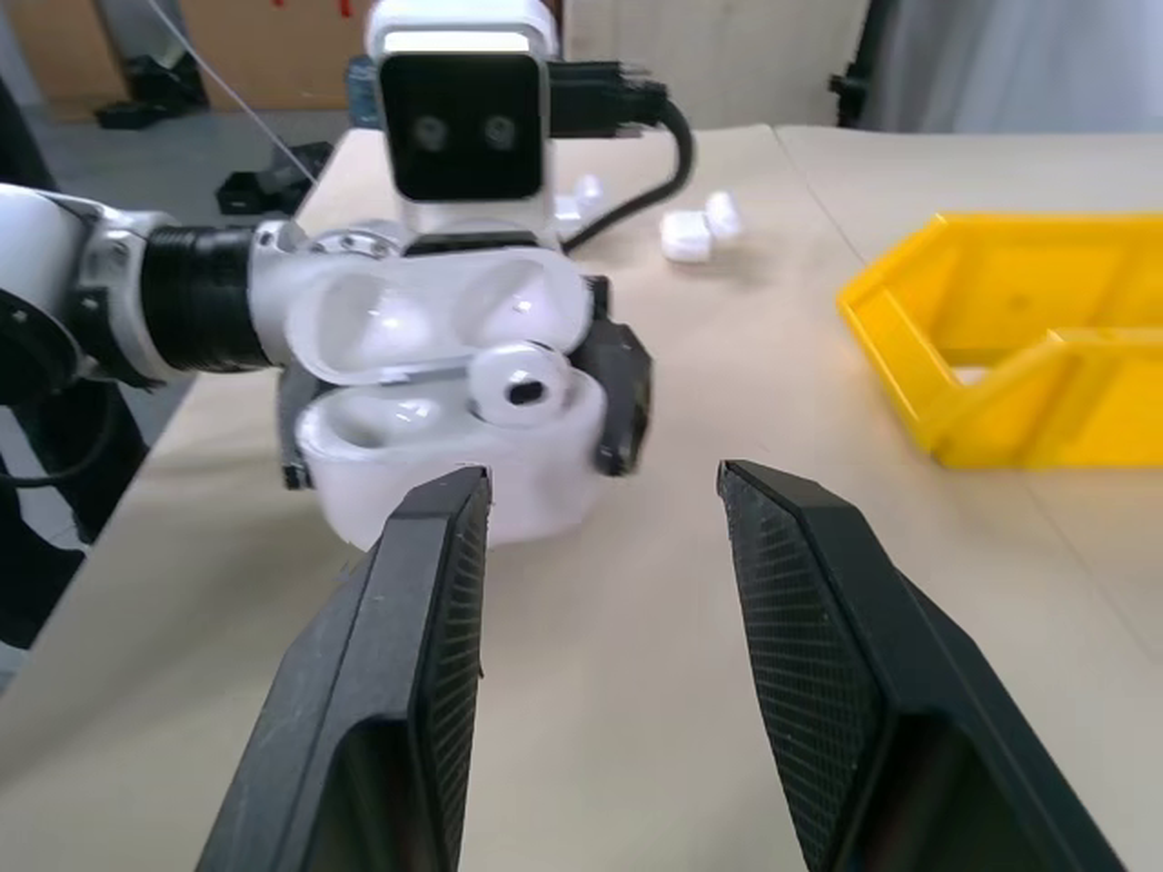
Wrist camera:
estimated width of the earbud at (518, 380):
2.0 cm
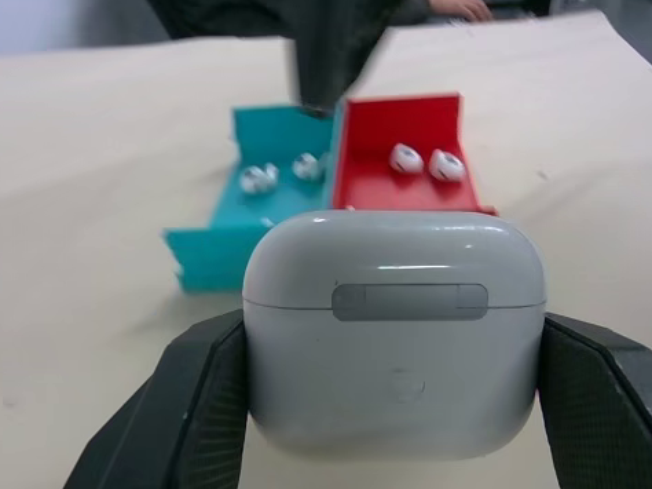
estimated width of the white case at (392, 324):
5.0 cm
